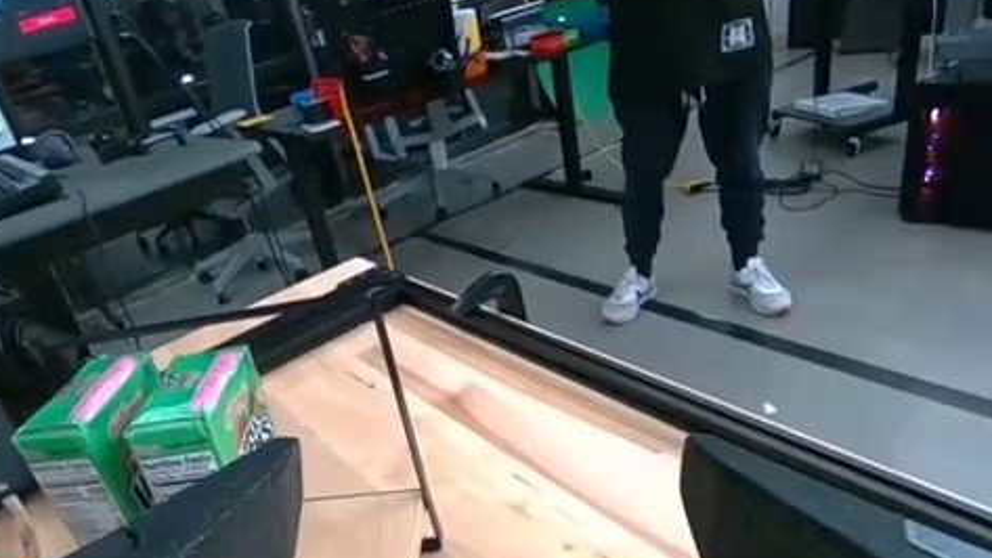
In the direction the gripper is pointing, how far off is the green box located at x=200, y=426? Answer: About 182 millimetres.
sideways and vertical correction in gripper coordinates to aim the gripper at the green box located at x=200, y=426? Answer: 117 millimetres to the left; 87 millimetres down.
